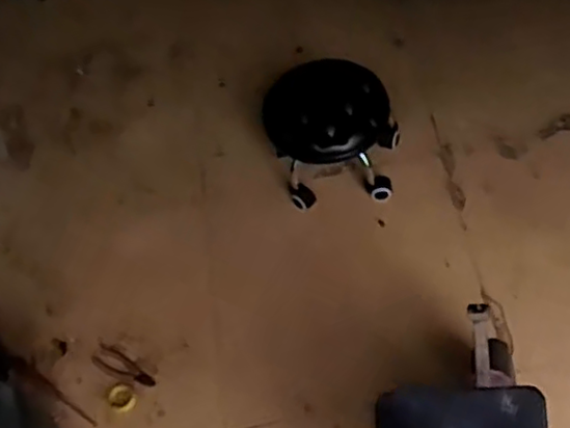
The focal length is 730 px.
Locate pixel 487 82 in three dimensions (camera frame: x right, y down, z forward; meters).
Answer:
(0.545, -0.355, 1.939)

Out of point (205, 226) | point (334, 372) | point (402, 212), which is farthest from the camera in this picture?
point (205, 226)

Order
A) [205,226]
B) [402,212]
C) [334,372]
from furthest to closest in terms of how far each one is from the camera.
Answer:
[205,226]
[402,212]
[334,372]

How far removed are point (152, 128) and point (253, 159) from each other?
1.141 ft

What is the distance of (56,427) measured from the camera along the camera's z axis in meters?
1.55

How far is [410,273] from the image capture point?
1.63 meters

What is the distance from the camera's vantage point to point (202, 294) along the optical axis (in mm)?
1624

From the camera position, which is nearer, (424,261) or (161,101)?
(424,261)

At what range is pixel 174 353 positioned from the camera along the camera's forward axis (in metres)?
1.60

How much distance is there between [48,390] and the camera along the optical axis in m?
1.58

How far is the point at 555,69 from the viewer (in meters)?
1.93

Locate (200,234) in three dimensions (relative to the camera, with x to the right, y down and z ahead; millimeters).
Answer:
(-211, 54, 1922)

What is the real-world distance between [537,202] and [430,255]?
0.31m

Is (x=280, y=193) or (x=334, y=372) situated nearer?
(x=334, y=372)

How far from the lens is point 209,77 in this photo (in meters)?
2.14

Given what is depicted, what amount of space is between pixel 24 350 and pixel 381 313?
755 mm

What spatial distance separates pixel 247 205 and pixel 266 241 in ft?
0.50

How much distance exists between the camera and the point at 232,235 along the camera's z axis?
1709mm

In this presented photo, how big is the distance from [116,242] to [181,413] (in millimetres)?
414

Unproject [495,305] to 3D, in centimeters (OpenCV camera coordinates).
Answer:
(45.5, 19.8, 152.8)

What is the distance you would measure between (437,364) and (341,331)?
0.22 meters

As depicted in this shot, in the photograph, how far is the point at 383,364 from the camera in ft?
5.00

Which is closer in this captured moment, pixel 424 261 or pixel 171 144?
pixel 424 261
